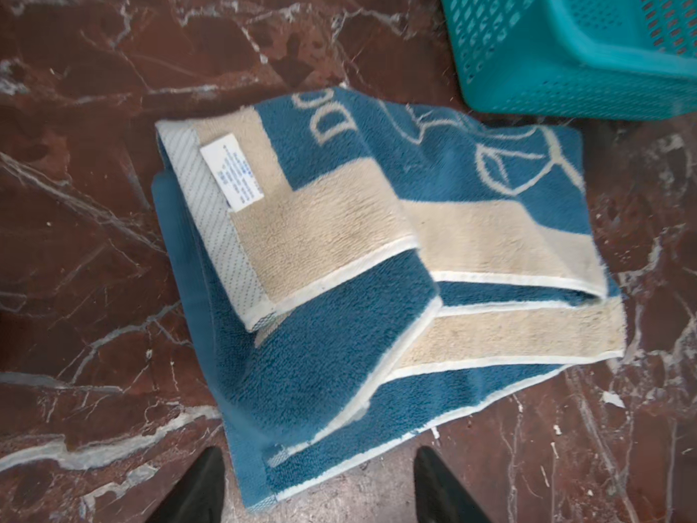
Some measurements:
Query: Quick one: depth of the spot at (514, 230)?
a: 33 mm
b: 122 mm
c: 63 mm
d: 235 mm
Result: d: 235 mm
Query: which of the spot at (576, 4) and the spot at (544, 337) does the camera see from farther away
a: the spot at (576, 4)
b: the spot at (544, 337)
Result: a: the spot at (576, 4)
Query: Is the spot at (390, 269) less than 71 mm from the camera?
a: Yes
b: No
Result: b: No
